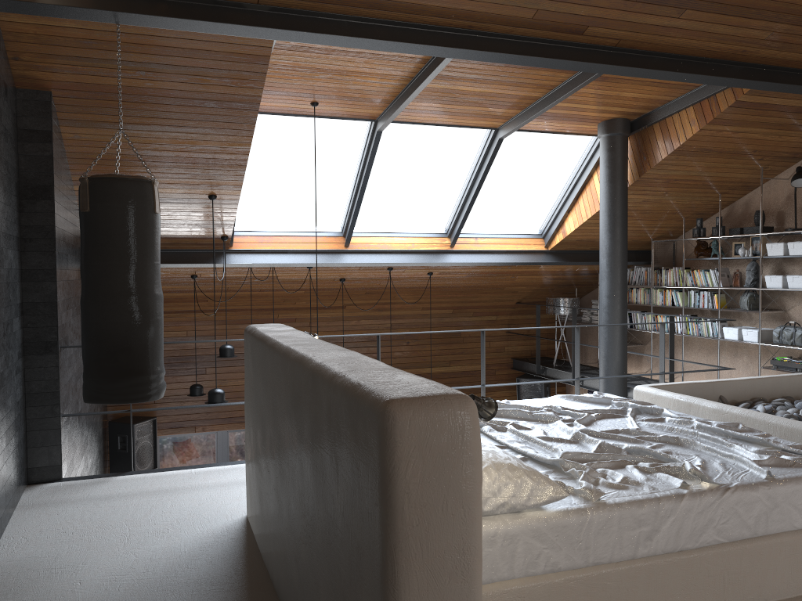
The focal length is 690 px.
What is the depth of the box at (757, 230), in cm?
750.2
